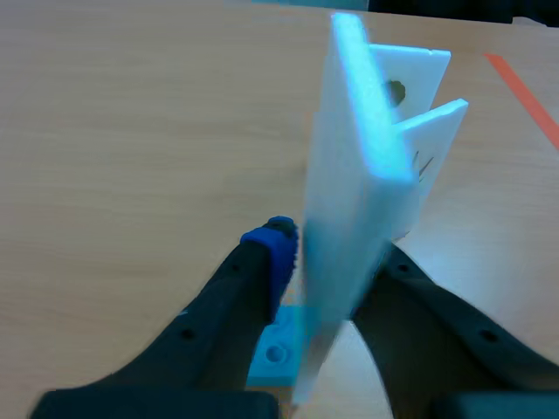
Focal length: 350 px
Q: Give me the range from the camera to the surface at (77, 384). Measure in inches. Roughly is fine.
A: ~6 in.
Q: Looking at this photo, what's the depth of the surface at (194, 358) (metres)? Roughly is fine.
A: ~0.07 m.
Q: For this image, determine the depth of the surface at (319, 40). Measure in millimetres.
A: ~392 mm.
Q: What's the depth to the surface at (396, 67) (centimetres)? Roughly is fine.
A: ~19 cm.
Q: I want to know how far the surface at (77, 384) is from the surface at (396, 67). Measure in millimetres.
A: ~234 mm.
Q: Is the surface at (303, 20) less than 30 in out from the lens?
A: Yep.
